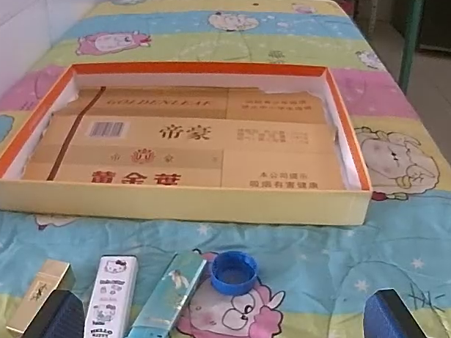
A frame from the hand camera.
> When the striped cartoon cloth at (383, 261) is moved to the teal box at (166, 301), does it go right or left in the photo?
left
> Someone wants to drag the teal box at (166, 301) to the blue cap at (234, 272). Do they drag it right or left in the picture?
right
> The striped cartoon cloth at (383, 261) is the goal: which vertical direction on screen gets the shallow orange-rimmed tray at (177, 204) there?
down
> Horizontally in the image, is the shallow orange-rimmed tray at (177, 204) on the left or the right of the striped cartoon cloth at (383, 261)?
left
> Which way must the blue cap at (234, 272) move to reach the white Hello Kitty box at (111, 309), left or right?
left
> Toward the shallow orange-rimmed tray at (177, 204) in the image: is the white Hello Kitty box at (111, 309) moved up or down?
up
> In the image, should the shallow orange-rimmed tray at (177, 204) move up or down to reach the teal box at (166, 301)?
down
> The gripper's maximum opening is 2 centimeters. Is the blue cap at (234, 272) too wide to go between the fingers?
yes
